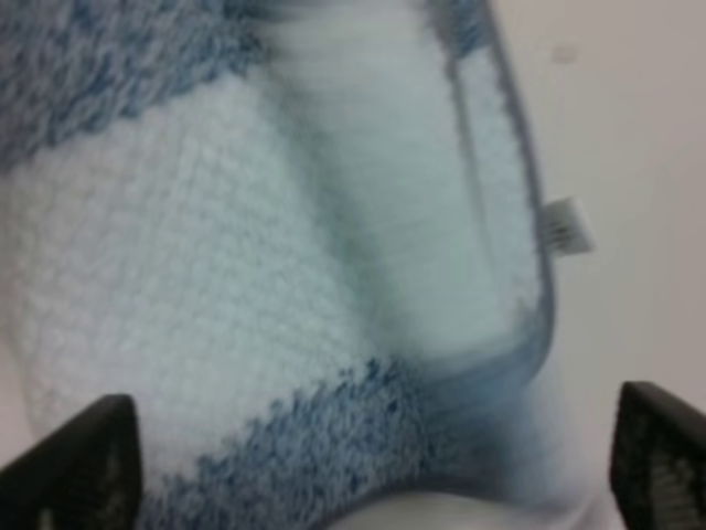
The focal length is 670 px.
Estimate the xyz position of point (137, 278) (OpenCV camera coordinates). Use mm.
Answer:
(-61, 4, 189)

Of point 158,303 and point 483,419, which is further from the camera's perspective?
point 483,419

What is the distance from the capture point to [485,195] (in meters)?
0.22

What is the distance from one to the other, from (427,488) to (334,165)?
12.2 cm

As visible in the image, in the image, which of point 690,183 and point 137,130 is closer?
point 137,130

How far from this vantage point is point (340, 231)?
210mm

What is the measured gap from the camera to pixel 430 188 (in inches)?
8.53

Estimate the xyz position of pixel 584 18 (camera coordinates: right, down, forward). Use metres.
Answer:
(0.077, -0.084, 0.230)

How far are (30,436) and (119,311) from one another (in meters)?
0.05

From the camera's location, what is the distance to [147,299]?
7.55 inches

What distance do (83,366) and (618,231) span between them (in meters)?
0.18

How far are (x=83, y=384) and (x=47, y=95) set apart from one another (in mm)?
80

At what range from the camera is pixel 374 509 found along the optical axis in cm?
24.2

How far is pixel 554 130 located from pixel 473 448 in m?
0.12

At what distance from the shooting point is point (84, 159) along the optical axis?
17.5 centimetres

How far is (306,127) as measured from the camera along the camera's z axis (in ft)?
0.65

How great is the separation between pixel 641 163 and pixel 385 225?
0.10m

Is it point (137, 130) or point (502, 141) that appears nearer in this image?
point (137, 130)

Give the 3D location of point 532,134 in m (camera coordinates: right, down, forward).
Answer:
(0.059, -0.044, 0.225)

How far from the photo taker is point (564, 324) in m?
0.26

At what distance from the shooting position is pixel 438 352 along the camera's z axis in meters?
0.23
